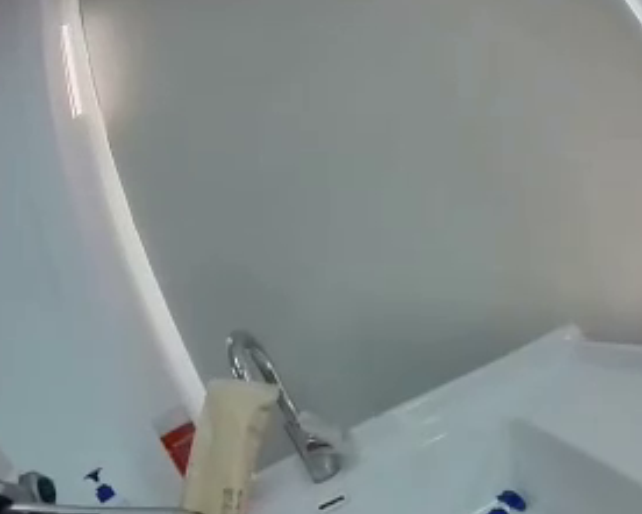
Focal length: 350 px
distance from camera to the spot at pixel (x=233, y=508)? Answer in a sentence.
Answer: It's about 149 mm away.
distance from camera to the spot at pixel (x=622, y=250)? Answer in a sentence.
Answer: It's about 675 mm away.
distance from camera to the spot at pixel (x=466, y=480)? Answer in a sentence.
Answer: It's about 388 mm away.
distance from camera to the spot at pixel (x=566, y=91)? Answer in a sentence.
Answer: It's about 775 mm away.
distance from camera to the spot at pixel (x=196, y=501)? Answer in a sentence.
Answer: It's about 155 mm away.
distance from camera to the spot at pixel (x=571, y=329)? Answer in a sentence.
Answer: It's about 538 mm away.
Not the pixel distance, the real one: how far is the spot at pixel (x=571, y=329) from the spot at pixel (x=566, y=91)? Answer in a sentence.
Answer: It comes to 630 mm.
What is the depth value of the spot at pixel (x=515, y=161)? Answer in a sentence.
Answer: It's roughly 753 mm from the lens.
